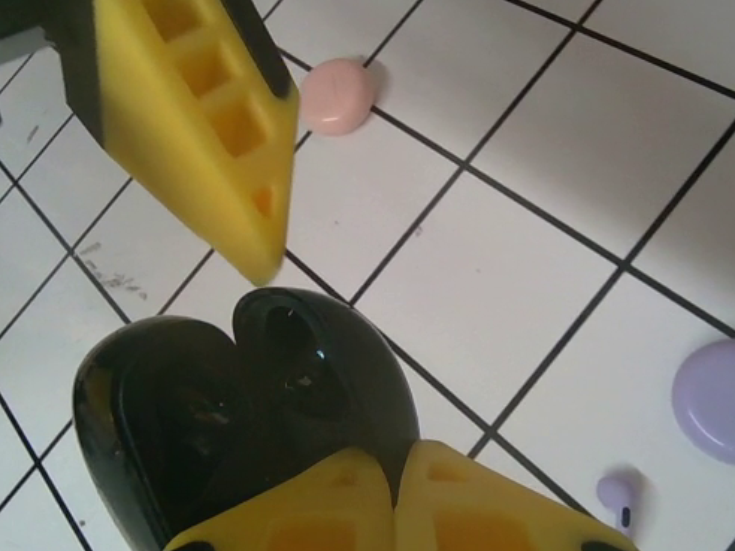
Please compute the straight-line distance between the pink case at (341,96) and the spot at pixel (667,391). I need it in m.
0.233 m
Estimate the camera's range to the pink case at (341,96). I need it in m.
0.346 m
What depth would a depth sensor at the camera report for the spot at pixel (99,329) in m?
0.386 m
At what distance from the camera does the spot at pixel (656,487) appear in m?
0.242 m
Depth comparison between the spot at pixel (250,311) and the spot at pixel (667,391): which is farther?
The spot at pixel (667,391)
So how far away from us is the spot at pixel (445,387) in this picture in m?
0.289 m
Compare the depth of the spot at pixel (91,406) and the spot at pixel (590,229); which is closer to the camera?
The spot at pixel (91,406)
